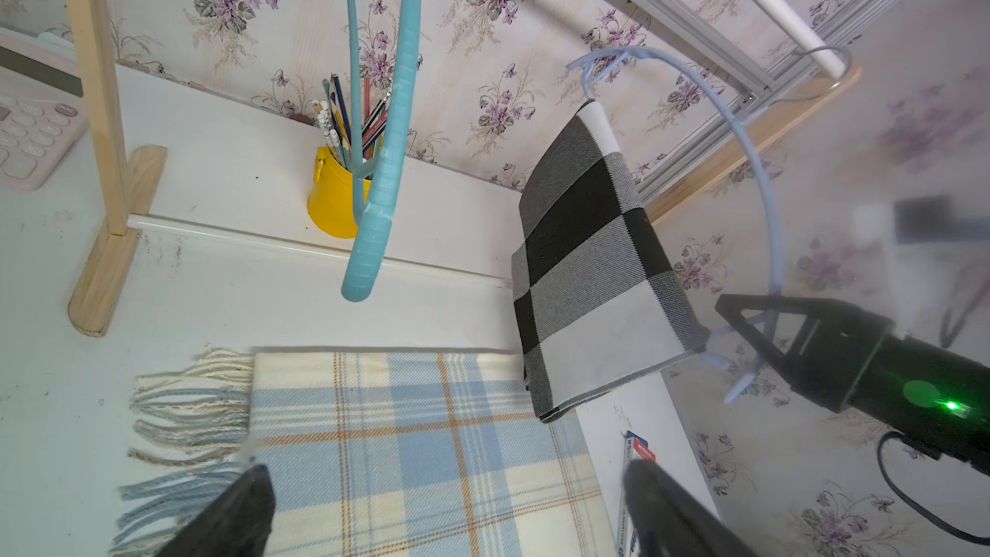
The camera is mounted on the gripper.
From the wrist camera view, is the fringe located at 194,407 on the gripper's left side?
Yes

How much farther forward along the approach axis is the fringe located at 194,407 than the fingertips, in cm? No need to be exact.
Still 20 cm.

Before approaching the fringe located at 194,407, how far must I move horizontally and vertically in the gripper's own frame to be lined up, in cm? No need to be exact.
The gripper should go 24 cm left and 19 cm down.

